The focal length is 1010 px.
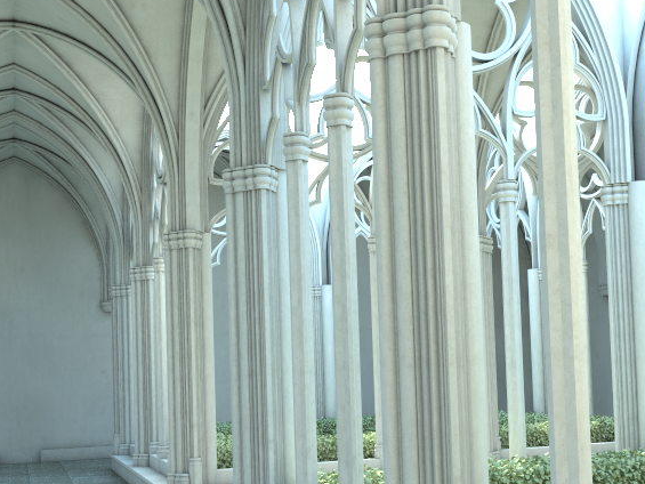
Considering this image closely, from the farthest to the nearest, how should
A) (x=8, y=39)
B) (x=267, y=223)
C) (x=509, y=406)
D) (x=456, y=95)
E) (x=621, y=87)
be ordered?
1. (x=8, y=39)
2. (x=621, y=87)
3. (x=509, y=406)
4. (x=267, y=223)
5. (x=456, y=95)

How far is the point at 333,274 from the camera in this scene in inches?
307

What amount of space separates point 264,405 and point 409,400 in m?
4.45

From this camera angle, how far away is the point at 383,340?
6.07 m

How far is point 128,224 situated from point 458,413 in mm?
17594

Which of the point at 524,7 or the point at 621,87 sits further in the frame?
the point at 524,7

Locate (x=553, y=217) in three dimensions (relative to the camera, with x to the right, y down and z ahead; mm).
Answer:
(1060, -115, 4608)

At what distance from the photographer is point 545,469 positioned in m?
10.1

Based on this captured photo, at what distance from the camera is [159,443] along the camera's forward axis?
17.5 metres

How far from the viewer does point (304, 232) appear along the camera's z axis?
9.05 m

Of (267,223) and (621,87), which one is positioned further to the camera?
(621,87)

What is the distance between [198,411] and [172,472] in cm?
96

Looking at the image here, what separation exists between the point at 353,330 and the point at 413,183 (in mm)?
1957

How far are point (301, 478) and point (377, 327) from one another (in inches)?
280

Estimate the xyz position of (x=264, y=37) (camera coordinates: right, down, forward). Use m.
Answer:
(-0.57, -2.06, 10.53)

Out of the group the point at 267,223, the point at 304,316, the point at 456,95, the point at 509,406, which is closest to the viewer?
the point at 456,95

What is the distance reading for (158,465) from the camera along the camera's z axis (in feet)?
57.3

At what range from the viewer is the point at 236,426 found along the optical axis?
10.3 metres

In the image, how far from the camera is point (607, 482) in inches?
403

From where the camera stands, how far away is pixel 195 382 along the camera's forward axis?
47.9 ft

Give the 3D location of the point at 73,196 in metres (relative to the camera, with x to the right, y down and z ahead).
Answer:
(-6.41, -1.13, 27.17)

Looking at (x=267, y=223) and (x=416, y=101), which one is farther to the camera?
(x=267, y=223)

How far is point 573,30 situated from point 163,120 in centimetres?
610
